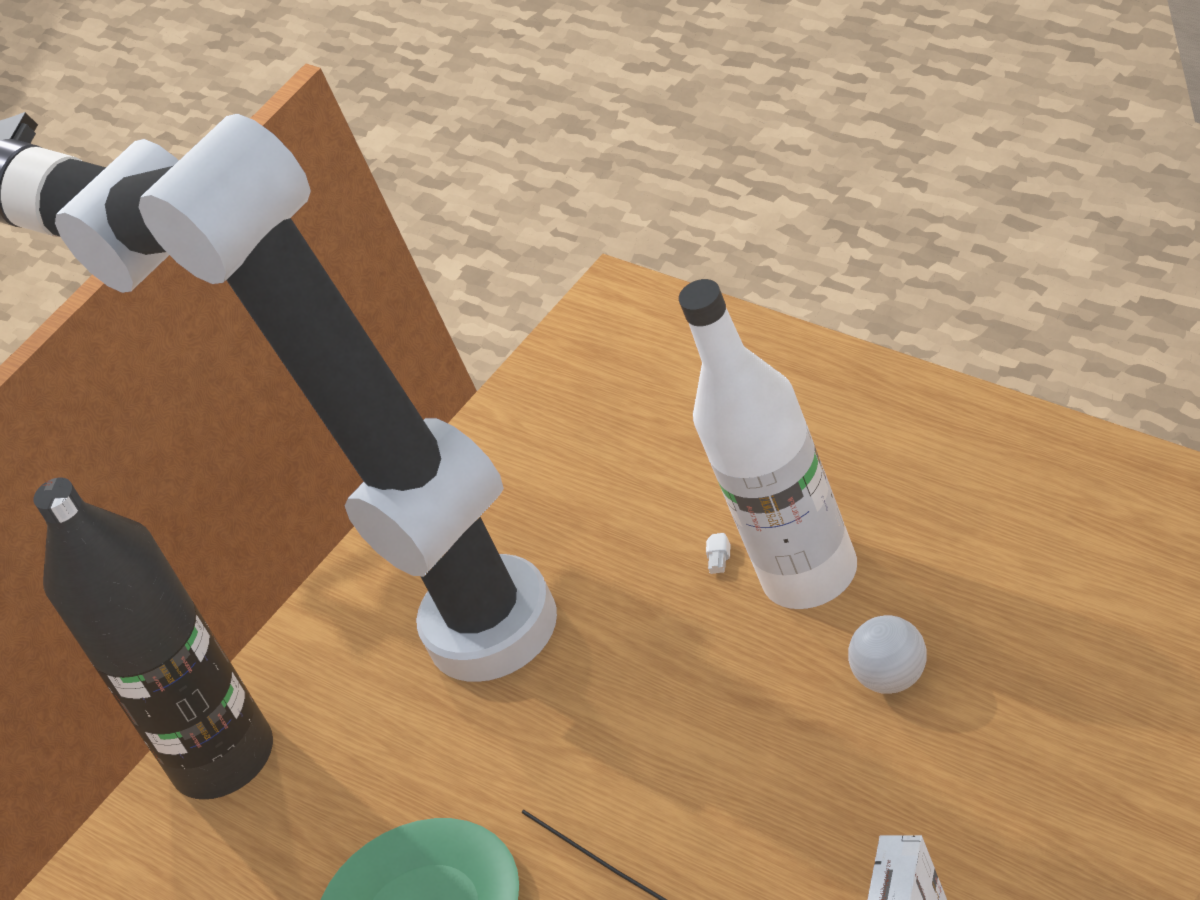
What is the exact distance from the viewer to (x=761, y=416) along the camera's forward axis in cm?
216.6

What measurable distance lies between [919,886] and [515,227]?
6.204 ft

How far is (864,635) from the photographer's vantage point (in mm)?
2189

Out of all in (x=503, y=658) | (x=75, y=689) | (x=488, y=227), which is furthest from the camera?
(x=488, y=227)

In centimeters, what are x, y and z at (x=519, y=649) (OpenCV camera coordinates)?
(-6.2, 15.3, 233.1)

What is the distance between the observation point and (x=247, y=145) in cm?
209.2

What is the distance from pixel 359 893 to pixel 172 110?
7.067ft

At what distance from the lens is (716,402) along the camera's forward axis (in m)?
2.165

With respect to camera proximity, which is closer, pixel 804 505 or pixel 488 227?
pixel 804 505

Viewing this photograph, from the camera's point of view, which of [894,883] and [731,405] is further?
[731,405]

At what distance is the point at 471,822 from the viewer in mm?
2237

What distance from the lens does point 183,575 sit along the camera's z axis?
282.1 centimetres

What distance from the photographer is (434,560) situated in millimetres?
2249

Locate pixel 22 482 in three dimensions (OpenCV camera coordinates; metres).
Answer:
(-0.503, 0.028, 2.640)

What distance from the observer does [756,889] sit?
2.133 meters

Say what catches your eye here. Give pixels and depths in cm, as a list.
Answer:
- plug (717, 552): 235.0 cm

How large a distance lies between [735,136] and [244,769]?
64.04 inches

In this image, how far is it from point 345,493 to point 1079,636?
96.8 cm
